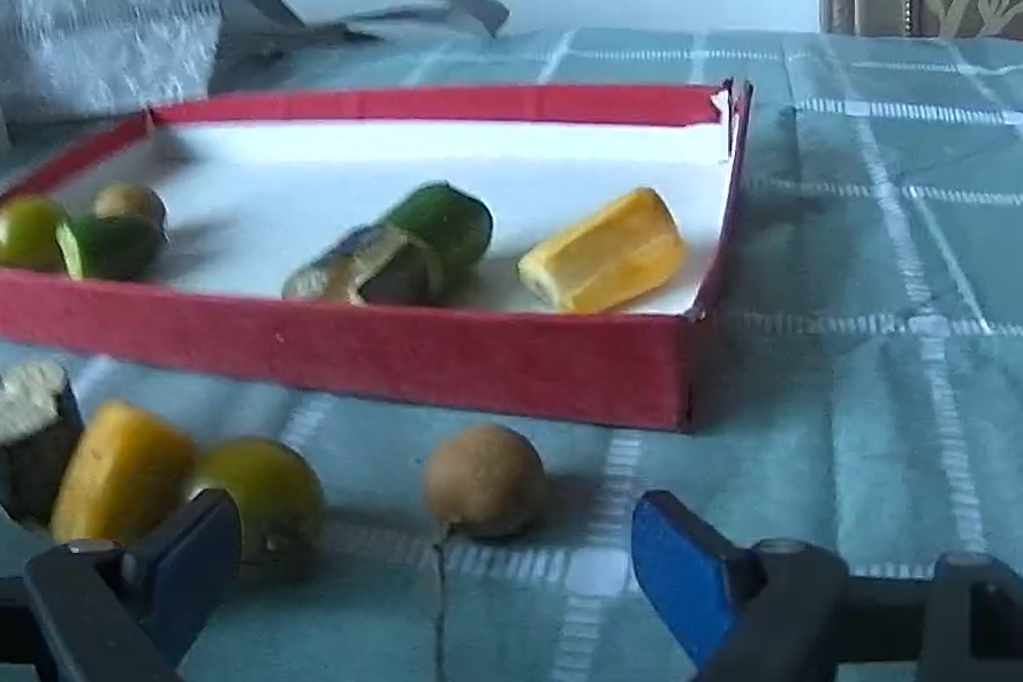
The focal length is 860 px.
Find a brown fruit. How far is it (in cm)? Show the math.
Location: (484, 479)
Edges: (422, 482), (547, 482)
Size in the image = 547 - 422 = 125 px
Real size ~ 2.9 cm
Distance = focal length * real size / size in the image = 860 * 2.9 / 125 = 20.0 cm
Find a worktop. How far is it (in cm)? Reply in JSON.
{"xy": [985, 391], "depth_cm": 20.6}
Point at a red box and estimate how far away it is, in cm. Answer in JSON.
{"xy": [305, 356], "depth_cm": 24.4}
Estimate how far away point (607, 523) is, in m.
0.193
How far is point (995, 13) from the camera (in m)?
0.556
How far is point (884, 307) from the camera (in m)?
0.251
